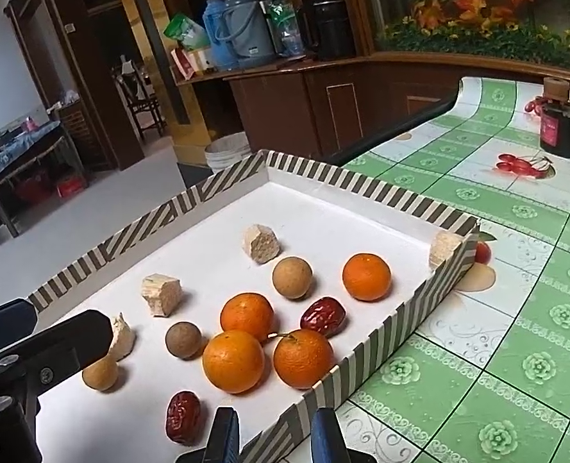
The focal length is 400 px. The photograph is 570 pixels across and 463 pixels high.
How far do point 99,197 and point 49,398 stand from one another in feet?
10.44

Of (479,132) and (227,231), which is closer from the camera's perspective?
(227,231)

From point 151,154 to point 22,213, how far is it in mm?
1423

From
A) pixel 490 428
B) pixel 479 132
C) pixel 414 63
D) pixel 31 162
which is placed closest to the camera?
pixel 490 428

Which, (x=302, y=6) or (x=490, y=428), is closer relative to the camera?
(x=490, y=428)

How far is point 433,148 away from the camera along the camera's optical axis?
0.45m

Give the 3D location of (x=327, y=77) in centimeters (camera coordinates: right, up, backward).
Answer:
(16.0, 58.3, -139.7)

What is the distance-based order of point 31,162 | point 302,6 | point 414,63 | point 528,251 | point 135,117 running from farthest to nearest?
point 135,117 > point 31,162 > point 302,6 > point 414,63 > point 528,251

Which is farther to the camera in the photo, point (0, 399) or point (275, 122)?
point (275, 122)

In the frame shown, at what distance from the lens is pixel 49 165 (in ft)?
11.08

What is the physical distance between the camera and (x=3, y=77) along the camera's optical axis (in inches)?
141.69

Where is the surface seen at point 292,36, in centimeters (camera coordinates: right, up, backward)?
(3.9, 82.3, -150.9)

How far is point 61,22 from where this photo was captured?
2.79 metres

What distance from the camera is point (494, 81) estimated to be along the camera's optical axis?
52.6cm

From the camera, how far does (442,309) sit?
0.23m

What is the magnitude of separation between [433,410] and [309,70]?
4.558ft

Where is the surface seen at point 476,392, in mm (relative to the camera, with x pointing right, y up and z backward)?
(102, -78, -177)

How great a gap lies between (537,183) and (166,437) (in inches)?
15.49

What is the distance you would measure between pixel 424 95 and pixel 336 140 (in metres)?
0.40

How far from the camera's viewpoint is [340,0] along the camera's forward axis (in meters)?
1.27

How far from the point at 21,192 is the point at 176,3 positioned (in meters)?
2.55

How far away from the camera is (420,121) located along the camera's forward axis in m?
0.53

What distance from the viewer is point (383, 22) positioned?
1296 mm
